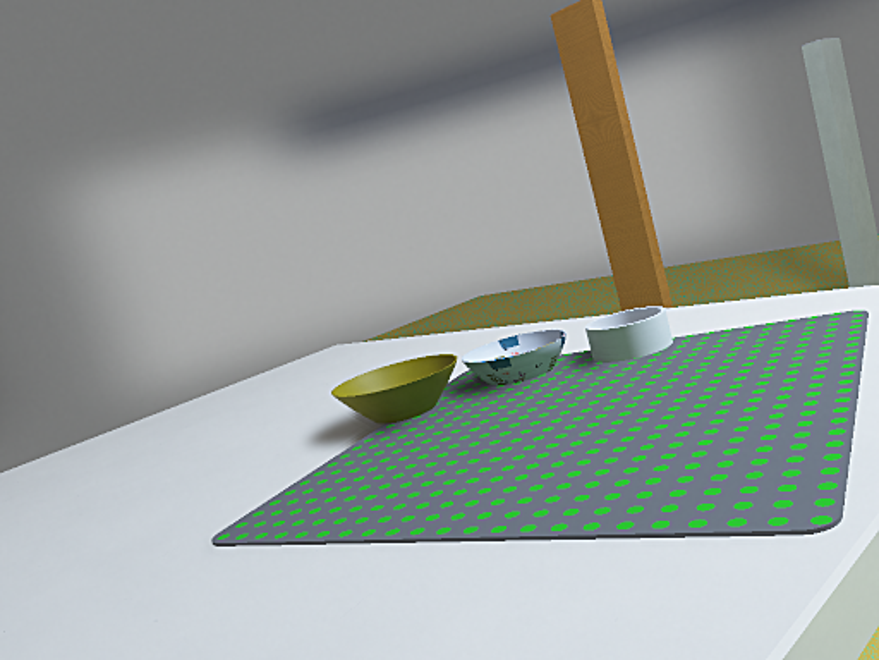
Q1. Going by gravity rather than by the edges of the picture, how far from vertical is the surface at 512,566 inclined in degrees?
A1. 90 degrees

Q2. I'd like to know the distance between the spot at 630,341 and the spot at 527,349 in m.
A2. 0.10 metres

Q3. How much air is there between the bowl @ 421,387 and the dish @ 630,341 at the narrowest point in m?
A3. 0.09 metres

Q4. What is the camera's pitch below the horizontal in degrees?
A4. 8 degrees

